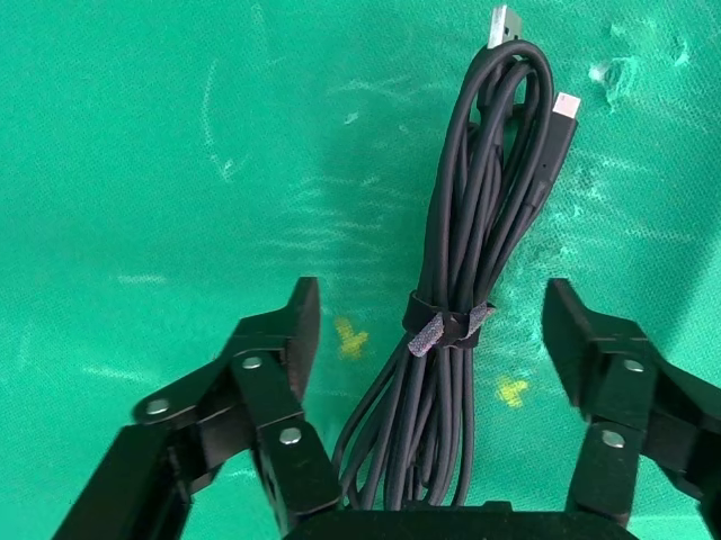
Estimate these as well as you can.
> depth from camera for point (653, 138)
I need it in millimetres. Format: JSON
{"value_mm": 153}
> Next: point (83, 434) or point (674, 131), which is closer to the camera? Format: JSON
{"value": "point (674, 131)"}
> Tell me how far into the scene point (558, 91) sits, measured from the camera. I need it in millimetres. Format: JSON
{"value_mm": 155}
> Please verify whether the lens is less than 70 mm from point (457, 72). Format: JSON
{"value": false}
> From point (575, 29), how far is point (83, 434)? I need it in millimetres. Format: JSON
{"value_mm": 239}
